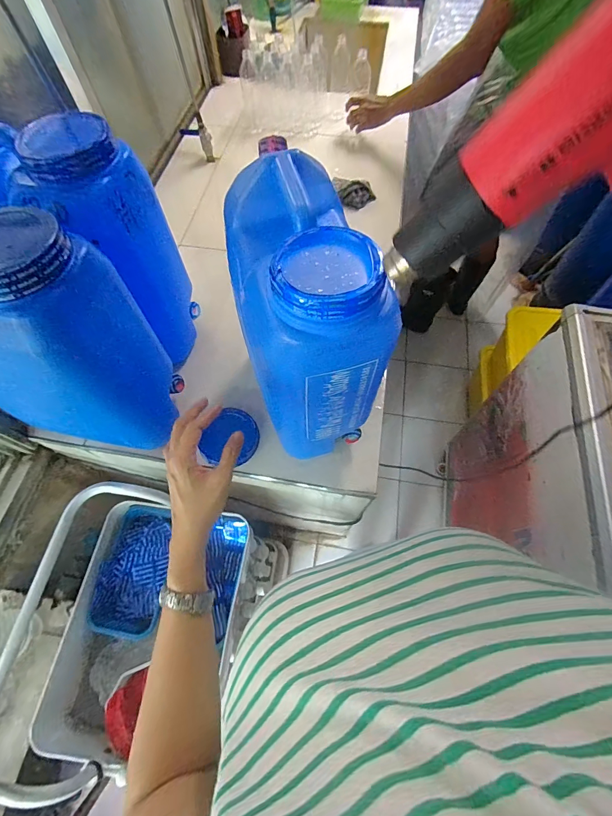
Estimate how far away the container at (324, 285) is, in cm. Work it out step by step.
Opposite edges: (264, 152), (358, 437)
Physical size ≈ 45.5 cm
Apparent size = √((358 − 264)² + (437 − 152)²) = 300 px
Focal length ≈ 350 px
Distance = focal length × physical size / apparent size = 350 × 45.5 / 300 = 53.1 cm
